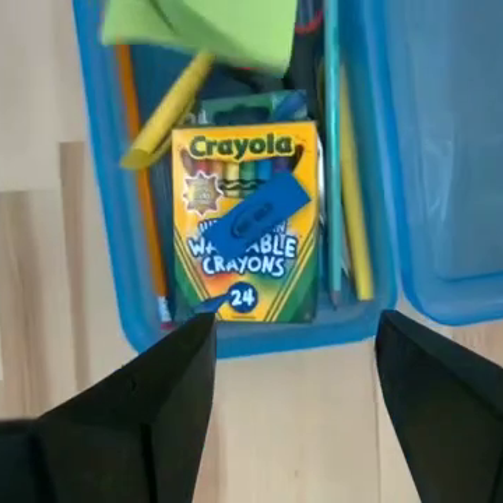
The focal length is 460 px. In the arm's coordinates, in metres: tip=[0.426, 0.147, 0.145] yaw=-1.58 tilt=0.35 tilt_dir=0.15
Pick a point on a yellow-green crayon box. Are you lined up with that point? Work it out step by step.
Yellow-green crayon box: pixel (270, 268)
Going straight down, the gripper lands at: (289, 286)
Offset right in the picture ≈ -0.009 m
Offset up in the picture ≈ 0.009 m
Picture right, in the arm's axes = (cos(yaw), sin(yaw)) = (cos(-1.58), sin(-1.58)) = (-0.009, -1.000)
Picture up, in the arm's axes = (-sin(yaw), cos(yaw)) = (1.000, -0.009)
Move = offset right × picture right + offset up × picture up = -0.009 × (-0.009, -1.000) + 0.009 × (1.000, -0.009) = (0.009, 0.009) m
Goal = tip + move = (0.426, 0.147) + (0.009, 0.009) = (0.435, 0.156) m
Distance to move = √(0.009² + 0.009²) = 0.013 m
Lined up (within 0.02 m)? 0.013 < 0.02, so yes
